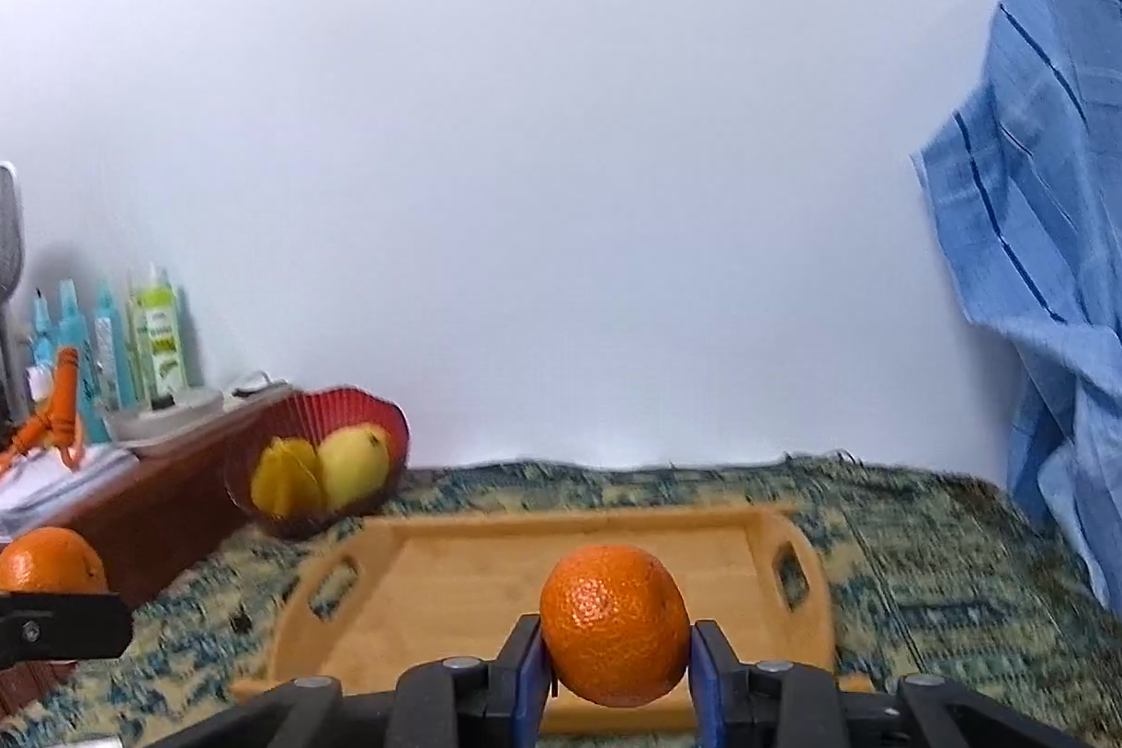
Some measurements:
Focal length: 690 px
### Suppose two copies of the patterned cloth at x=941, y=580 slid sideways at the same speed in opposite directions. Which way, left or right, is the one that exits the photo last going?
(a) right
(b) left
(b) left

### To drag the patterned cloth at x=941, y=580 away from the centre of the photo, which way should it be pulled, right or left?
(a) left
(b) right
(b) right

